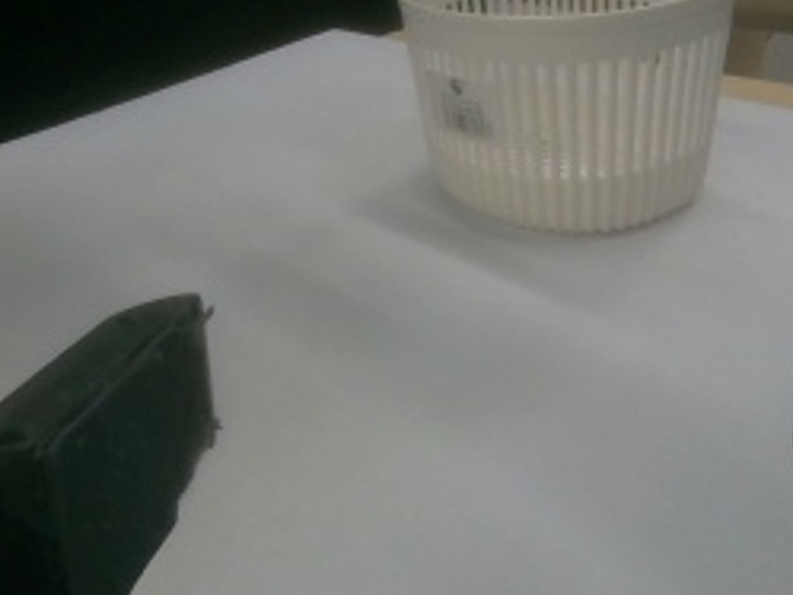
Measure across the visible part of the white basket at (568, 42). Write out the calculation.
True size ≈ 13.5 cm
Edges: (415, 65), (721, 65)
Size in the image = 721 - 415 = 306 px
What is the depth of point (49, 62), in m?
0.659
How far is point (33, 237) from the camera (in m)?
0.375
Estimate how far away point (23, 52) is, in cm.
64.0
